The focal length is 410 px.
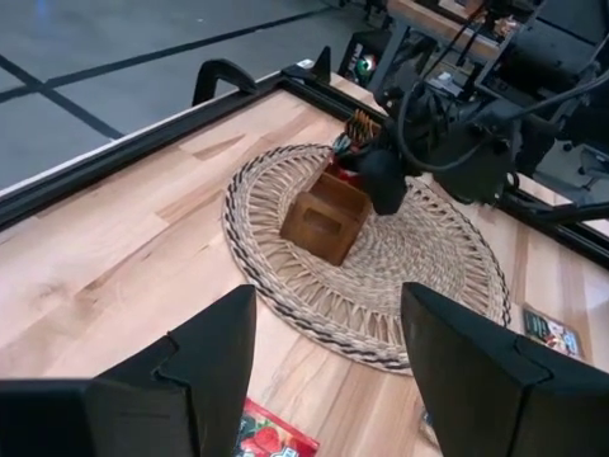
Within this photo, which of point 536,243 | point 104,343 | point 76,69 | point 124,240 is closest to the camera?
point 104,343

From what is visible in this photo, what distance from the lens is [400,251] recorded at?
51.7 cm

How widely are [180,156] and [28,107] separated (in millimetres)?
1722

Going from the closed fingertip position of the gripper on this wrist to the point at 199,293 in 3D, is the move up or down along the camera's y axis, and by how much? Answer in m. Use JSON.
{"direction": "down", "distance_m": 0.041}

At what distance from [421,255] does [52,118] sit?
1863mm

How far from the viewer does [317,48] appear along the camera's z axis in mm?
3613

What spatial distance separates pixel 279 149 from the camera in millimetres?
597

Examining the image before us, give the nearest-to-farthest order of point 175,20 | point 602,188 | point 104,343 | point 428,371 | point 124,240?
point 428,371 → point 104,343 → point 124,240 → point 602,188 → point 175,20

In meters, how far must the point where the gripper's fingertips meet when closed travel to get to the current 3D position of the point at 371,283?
0.361

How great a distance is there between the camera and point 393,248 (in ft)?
1.705

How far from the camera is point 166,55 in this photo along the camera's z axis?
2596 mm

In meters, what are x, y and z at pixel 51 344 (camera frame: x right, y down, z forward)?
(-0.193, 0.088, 0.305)

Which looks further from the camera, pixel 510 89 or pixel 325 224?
pixel 325 224

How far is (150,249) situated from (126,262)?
0.092 feet

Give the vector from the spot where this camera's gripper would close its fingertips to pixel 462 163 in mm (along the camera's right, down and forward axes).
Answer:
(124, -74, 235)

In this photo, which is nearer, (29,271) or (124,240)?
(29,271)

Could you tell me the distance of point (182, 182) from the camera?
486mm

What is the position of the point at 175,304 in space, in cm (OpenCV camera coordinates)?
(-11.6, 6.8, 36.7)

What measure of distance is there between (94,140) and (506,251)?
173.6 centimetres

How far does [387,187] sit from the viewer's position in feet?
1.350

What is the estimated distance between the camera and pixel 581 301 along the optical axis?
581 millimetres

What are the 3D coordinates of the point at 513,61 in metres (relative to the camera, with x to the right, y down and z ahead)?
(0.183, -0.146, 0.363)

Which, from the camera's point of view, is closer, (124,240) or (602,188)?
(124,240)

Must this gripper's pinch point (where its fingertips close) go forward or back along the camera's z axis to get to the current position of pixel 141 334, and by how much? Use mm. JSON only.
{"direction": "forward", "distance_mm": 226}

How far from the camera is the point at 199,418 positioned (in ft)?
0.205

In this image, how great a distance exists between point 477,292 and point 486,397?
1.575 ft

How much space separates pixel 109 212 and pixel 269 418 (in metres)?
0.259
